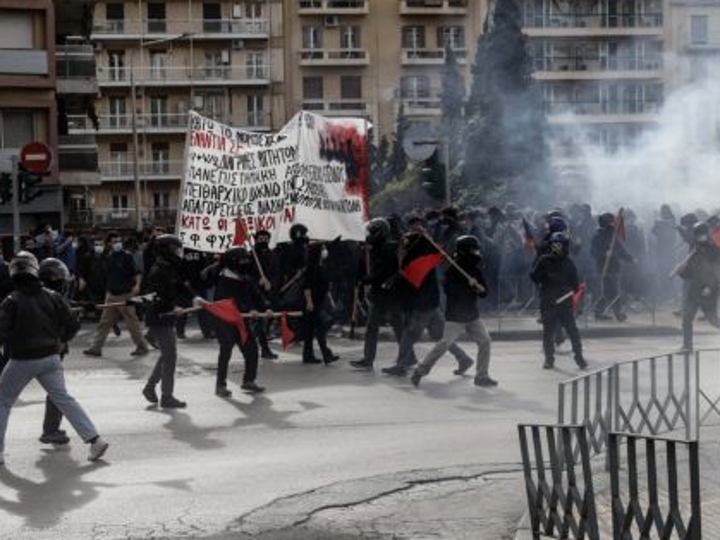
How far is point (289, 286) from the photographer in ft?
64.0

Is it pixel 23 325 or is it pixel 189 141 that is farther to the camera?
pixel 189 141

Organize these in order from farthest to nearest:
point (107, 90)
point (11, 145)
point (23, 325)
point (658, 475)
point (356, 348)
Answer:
point (107, 90)
point (11, 145)
point (356, 348)
point (23, 325)
point (658, 475)

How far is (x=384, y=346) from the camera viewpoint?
2140 cm

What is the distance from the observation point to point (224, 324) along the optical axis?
51.9 feet

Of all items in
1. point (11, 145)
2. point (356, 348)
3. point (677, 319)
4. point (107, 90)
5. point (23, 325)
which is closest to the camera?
point (23, 325)

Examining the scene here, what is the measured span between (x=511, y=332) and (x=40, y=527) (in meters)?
13.8

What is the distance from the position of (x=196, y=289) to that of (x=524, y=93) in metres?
37.1

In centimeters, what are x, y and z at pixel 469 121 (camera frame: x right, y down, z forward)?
(345, -466, 5273)

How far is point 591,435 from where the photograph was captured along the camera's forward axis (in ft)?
32.6

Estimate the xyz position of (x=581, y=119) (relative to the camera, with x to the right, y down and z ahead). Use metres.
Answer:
(9.97, -6.76, 75.40)

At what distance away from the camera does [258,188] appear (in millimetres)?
22079

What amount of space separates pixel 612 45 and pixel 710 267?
60.7 m

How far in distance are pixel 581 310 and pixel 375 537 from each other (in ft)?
54.5

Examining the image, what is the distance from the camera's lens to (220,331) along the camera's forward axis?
15.9 meters

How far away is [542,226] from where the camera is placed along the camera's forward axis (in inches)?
1027

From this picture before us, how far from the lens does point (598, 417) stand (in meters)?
10.5

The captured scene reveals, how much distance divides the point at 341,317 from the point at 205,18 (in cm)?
5485

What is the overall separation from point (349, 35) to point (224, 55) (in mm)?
5738

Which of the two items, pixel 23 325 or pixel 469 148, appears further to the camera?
pixel 469 148

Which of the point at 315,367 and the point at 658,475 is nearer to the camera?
the point at 658,475

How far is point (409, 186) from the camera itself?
4447 centimetres

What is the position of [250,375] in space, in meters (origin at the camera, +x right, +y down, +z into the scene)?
(-1.05, 1.01, 16.10)
